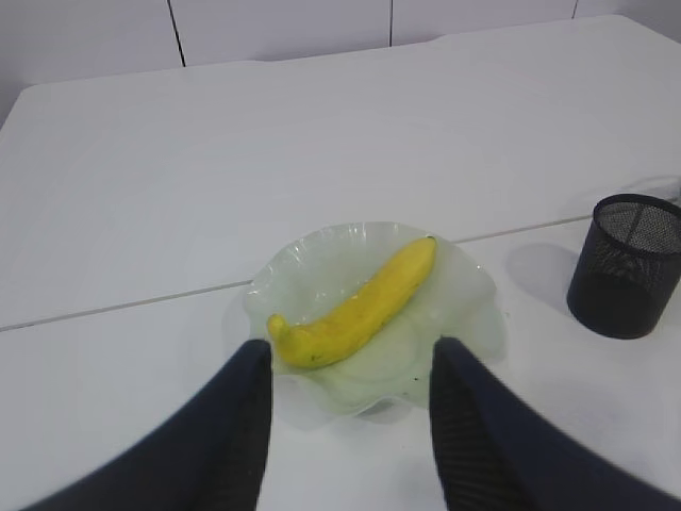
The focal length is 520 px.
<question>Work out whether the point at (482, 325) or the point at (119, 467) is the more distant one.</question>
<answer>The point at (482, 325)</answer>
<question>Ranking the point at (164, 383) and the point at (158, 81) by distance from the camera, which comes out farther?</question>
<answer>The point at (158, 81)</answer>
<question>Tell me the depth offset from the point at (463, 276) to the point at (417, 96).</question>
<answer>38.5 cm</answer>
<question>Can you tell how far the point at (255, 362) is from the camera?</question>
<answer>10.3 cm</answer>
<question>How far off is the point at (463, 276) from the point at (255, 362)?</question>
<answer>39.9 cm</answer>
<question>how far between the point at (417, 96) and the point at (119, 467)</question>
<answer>85.2 cm</answer>
